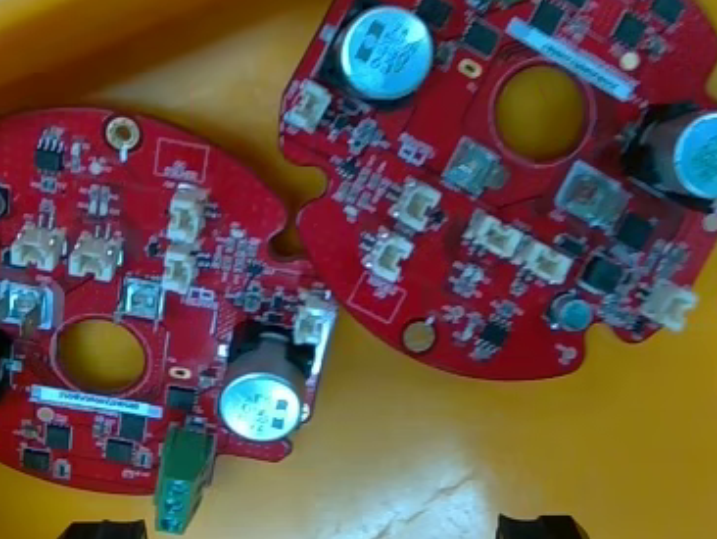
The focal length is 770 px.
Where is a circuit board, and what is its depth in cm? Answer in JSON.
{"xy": [424, 218], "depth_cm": 14.5}
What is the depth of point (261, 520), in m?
0.178
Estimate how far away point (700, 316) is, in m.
0.170
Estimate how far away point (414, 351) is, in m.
0.154
